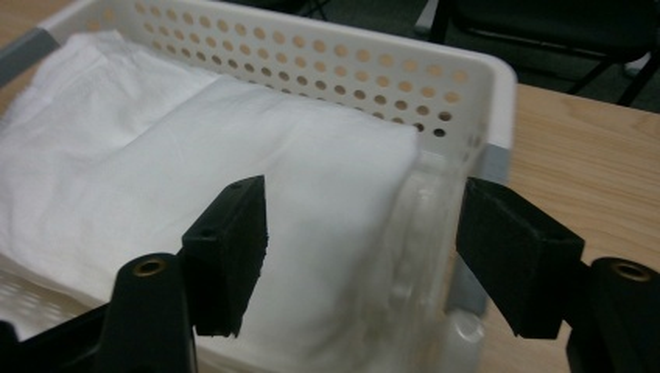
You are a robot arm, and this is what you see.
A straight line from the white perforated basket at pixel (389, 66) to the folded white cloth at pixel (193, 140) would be 4.9 inches long.
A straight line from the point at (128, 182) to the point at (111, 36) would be 4.9 inches long.
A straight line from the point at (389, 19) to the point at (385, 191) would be 59.7 inches long.
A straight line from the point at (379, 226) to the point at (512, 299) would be 2.8 inches long.
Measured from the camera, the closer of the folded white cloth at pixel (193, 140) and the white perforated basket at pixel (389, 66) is the folded white cloth.
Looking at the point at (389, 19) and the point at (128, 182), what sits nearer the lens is the point at (128, 182).
